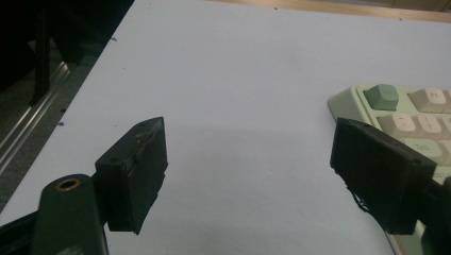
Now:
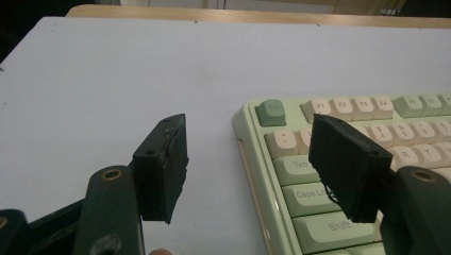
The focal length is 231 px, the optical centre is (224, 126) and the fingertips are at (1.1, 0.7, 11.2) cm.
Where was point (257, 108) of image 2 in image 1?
[367, 92]
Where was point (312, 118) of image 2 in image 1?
[423, 107]
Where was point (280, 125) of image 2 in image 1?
[390, 110]
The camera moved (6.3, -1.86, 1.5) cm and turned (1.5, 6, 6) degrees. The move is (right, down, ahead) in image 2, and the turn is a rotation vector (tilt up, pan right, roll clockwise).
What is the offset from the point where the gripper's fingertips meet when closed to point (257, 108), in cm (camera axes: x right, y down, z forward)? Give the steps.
In image 1: (367, 92)
Lens distortion: small
Corrected for the turn = (367, 92) rotated by (-1.5, -6, -6) degrees = (331, 87)
Disparity in x = 331 - 257 = 74 px
Pixels from centre = 331 - 224 = 107 px
Depth = (focal length · move right - pixels from centre · move ahead) / disparity = (231 · 6.3 - 107 · 1.5) / 74 = (1455.3 - 160.5) / 74 = 1294.8 / 74 = 17.5 cm
Right of the camera = (x - centre x) · depth / focal length = (257 - 224) · 17.5 / 231 = 2.5 cm
Down from the camera = (y - centre y) · depth / focal length = (108 - 126) · 17.5 / 231 = -1.4 cm
From the fingertips = (right, down, depth) - fingertips = (2.5, -1.4, 17.5) - (1.1, 0.7, 11.2) = (1.4, -2.1, 6.3) cm
Would closing now pinch that exact spot? no
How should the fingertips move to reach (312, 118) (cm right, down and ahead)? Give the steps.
In image 1: (423, 107)
Lens distortion: small
Corrected for the turn = (423, 107) rotated by (-1.5, -6, -6) degrees = (381, 96)
Disparity in x = 381 - 312 = 69 px
Pixels from centre = 381 - 224 = 157 px
Depth = (focal length · move right - pixels from centre · move ahead) / disparity = (231 · 6.3 - 157 · 1.5) / 69 = (1455.3 - 235.5) / 69 = 1219.8 / 69 = 17.7 cm
Right of the camera = (x - centre x) · depth / focal length = (312 - 224) · 17.7 / 231 = 6.7 cm
Down from the camera = (y - centre y) · depth / focal length = (118 - 126) · 17.7 / 231 = -0.6 cm
From the fingertips = (right, down, depth) - fingertips = (6.7, -0.6, 17.7) - (1.1, 0.7, 11.2) = (5.6, -1.3, 6.5) cm
Would closing now pinch that exact spot? no
